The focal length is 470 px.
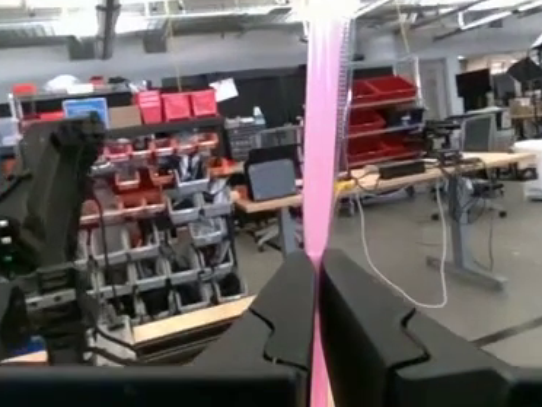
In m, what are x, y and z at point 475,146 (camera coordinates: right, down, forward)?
(1.519, -0.423, 3.493)

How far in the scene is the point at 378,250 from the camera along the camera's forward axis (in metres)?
3.69

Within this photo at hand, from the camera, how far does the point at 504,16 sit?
4932mm

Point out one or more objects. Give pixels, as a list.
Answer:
- pink straw (318, 127)

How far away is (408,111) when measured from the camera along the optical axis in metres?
4.36

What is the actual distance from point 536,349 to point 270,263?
183.8cm

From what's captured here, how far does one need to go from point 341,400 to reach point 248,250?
385.8 centimetres

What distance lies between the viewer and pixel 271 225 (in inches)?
150.52

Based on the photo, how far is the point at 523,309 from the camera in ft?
8.01

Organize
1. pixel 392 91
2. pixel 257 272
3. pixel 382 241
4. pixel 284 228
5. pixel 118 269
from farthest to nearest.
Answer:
pixel 392 91 → pixel 382 241 → pixel 257 272 → pixel 284 228 → pixel 118 269

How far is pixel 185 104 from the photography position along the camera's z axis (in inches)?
86.01

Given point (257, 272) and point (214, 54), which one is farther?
point (214, 54)

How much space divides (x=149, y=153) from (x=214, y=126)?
0.33 meters

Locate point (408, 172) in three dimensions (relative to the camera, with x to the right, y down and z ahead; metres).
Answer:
(0.740, -0.166, 2.538)

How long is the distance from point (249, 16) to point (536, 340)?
3.89 meters

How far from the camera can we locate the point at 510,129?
16.386 feet

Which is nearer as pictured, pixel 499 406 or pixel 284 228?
pixel 499 406

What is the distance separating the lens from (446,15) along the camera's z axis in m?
4.91
